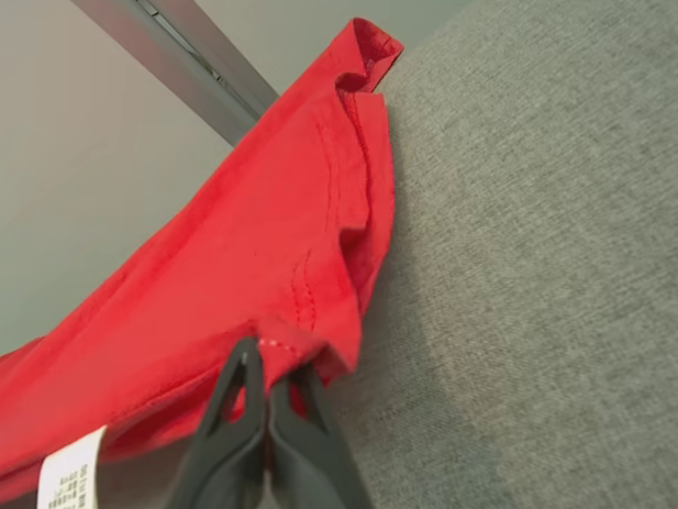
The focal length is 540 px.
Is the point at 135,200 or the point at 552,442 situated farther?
the point at 135,200

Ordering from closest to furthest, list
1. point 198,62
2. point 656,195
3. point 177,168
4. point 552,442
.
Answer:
1. point 552,442
2. point 656,195
3. point 198,62
4. point 177,168

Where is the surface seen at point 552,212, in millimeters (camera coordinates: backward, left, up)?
(-151, -55, 10)

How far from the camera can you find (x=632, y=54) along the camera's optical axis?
168 mm

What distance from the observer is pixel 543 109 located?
0.174 meters

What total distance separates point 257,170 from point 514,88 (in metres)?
0.092

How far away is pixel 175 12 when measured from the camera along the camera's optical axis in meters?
0.416

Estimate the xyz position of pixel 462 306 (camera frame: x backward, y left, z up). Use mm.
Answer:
(-149, -32, -14)

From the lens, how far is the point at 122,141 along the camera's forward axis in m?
0.486

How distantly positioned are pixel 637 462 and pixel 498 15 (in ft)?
0.551

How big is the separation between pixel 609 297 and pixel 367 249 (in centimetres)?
6.1

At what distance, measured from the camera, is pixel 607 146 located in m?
0.154

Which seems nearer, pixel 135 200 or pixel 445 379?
pixel 445 379

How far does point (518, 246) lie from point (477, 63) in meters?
0.086

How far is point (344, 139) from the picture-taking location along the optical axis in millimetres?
190

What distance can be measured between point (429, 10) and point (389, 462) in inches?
15.62

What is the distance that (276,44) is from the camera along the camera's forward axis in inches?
17.67

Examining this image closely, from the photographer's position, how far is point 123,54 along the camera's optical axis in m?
0.431

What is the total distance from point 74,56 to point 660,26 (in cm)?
40.7

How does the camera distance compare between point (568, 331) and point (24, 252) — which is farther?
point (24, 252)

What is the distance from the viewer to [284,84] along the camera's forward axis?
474 millimetres

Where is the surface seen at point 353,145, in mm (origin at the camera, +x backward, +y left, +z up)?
(-187, -5, 36)

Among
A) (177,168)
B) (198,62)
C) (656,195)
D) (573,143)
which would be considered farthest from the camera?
(177,168)
